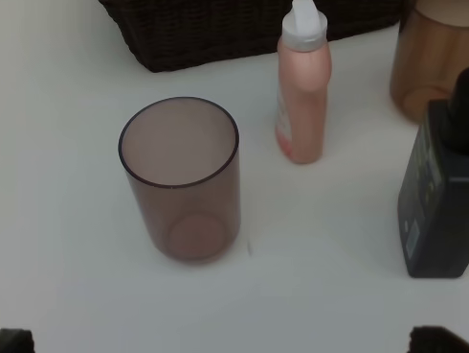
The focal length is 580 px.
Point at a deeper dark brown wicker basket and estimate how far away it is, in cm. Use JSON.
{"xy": [182, 19], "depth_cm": 46.7}
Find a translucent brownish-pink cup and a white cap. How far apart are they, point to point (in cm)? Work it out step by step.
Translucent brownish-pink cup: pixel (179, 143), depth ~ 38.2 cm
White cap: pixel (305, 24), depth ~ 36.4 cm
Offset in the image plane ~ 10.7 cm
Depth offset = 38.2 - 36.4 = 1.8 cm
Total distance = sqrt(offset in the image plane**2 + depth offset**2) = sqrt(10.7**2 + 1.8**2) = 10.9 cm
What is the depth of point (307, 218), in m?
0.429
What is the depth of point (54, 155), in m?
0.473
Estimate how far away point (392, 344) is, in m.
0.371
